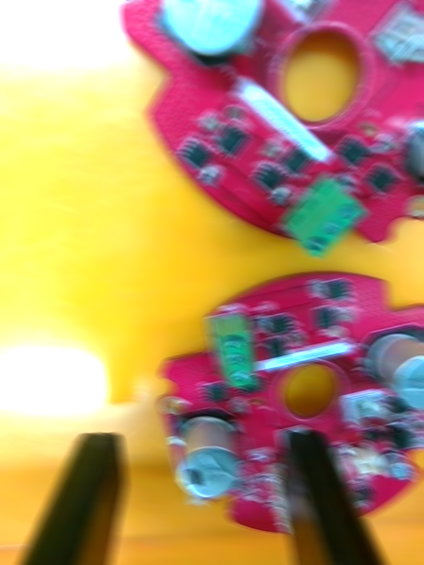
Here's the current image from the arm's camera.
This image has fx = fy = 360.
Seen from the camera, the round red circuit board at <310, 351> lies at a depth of 110 mm.
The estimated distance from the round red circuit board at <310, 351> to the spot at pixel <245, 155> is 60 mm.
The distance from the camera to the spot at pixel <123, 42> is 79 mm.
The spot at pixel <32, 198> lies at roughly 90 mm from the camera.
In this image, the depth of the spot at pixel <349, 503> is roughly 79 mm.
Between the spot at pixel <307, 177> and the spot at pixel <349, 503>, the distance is 75 mm.
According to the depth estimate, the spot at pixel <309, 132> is 85 mm from the camera.
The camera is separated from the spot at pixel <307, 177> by 91 mm.
